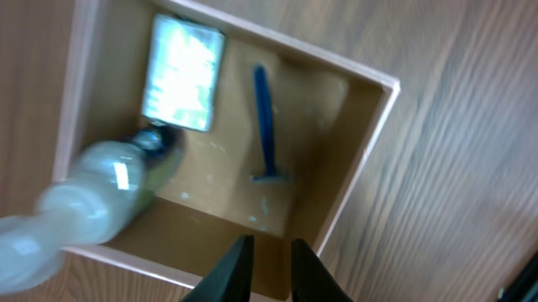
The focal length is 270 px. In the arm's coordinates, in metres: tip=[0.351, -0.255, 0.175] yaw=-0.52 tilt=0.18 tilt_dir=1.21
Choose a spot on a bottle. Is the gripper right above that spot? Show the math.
Bottle: at (88, 205)
Spot straight below the gripper: (274, 134)
Offset right in the image ≈ -0.107 m
Offset up in the image ≈ -0.016 m
Image right, in the arm's axes = (cos(yaw), sin(yaw)) = (cos(-0.52), sin(-0.52)) = (0.868, -0.497)
Image up, in the arm's axes = (-sin(yaw), cos(yaw)) = (0.497, 0.868)
Move = offset right * image right + offset up * image up = -0.107 * (0.868, -0.497) + (-0.016) * (0.497, 0.868) = (-0.101, 0.039) m
New position = tip + move = (0.351, -0.255) + (-0.101, 0.039) = (0.250, -0.216) m
Length of the move = sqrt((-0.101)^2 + 0.039^2) = 0.108 m
Lined up (within 0.02 m)? 0.108 >= 0.02, so no
